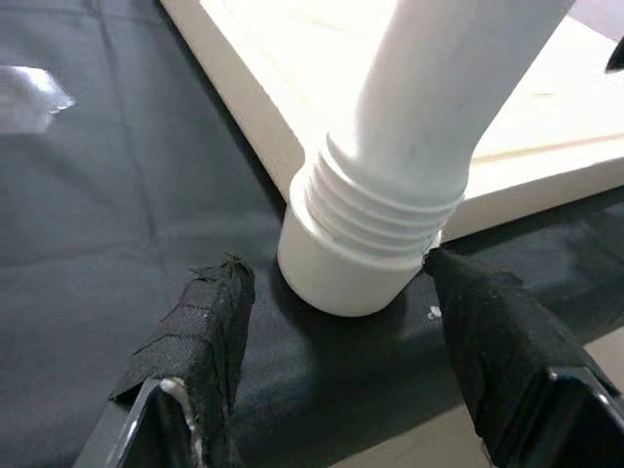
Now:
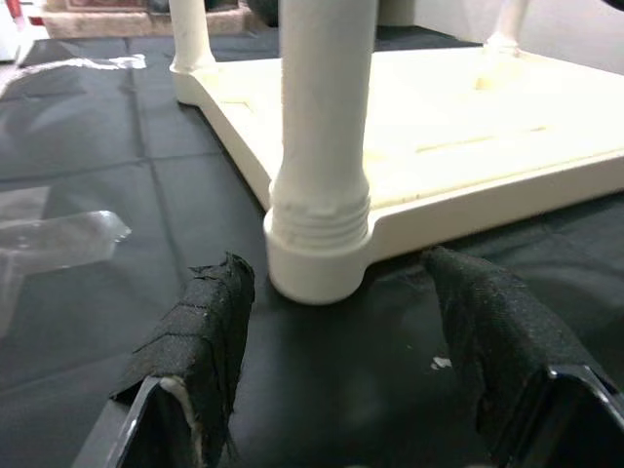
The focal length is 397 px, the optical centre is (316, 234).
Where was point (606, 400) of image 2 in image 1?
on the gripper
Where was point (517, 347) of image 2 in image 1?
on the gripper
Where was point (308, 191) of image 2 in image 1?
moved
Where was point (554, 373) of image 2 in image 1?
on the gripper
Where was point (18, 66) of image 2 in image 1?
out of view
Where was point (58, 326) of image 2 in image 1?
out of view
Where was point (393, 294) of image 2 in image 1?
hidden
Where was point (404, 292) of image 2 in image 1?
hidden
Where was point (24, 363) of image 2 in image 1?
out of view
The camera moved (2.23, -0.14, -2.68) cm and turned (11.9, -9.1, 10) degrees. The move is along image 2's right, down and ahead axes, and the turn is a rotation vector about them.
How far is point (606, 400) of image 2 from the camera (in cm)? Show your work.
Same point in image 1: it moves with the camera, so can't triangulate
Depth by eye ≈ 5.4 cm
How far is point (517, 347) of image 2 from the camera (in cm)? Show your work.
Same point in image 1: it moves with the camera, so can't triangulate
Depth by eye ≈ 6.4 cm
